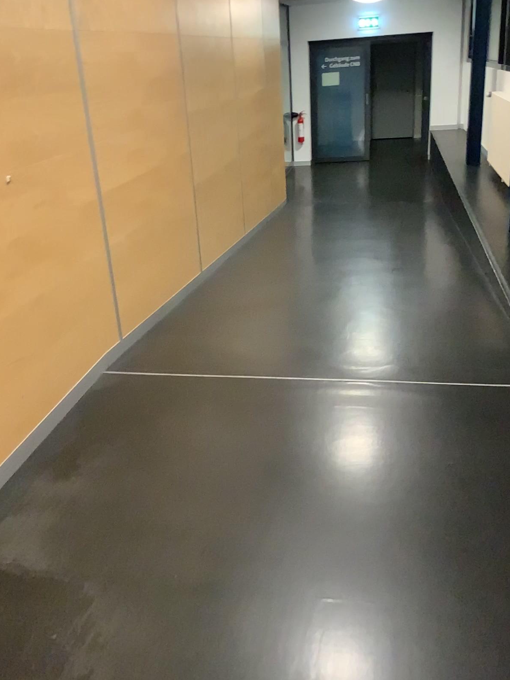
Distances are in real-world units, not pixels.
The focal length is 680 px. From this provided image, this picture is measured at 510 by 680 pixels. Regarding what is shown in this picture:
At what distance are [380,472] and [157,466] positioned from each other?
82 centimetres

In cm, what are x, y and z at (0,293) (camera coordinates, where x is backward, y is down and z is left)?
(-245, -17, 93)

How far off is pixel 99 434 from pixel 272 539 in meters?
0.98

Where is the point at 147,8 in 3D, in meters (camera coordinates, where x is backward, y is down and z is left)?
(-3.90, -1.94, 0.63)

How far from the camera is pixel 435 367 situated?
10.5 ft

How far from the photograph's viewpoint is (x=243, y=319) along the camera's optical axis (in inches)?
158

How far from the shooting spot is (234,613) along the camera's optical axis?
73.2 inches

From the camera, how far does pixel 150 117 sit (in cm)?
407

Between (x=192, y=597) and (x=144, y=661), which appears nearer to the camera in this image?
(x=144, y=661)

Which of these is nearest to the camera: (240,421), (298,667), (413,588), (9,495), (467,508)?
(298,667)

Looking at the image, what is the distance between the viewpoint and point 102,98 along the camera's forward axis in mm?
3289

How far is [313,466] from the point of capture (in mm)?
2487

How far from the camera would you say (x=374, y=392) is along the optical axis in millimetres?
2979

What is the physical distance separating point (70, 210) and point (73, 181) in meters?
0.14

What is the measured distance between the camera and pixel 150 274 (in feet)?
13.5

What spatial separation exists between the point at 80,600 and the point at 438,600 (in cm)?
99

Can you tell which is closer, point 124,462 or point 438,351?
point 124,462

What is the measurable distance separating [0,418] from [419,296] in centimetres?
264

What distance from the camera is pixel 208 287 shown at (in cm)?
475

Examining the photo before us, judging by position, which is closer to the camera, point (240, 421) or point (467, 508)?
point (467, 508)

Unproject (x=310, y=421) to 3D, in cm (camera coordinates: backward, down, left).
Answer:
(-278, 33, -23)

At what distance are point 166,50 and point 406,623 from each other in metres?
3.80

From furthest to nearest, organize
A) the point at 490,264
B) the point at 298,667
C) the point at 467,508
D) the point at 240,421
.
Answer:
the point at 490,264 > the point at 240,421 > the point at 467,508 > the point at 298,667
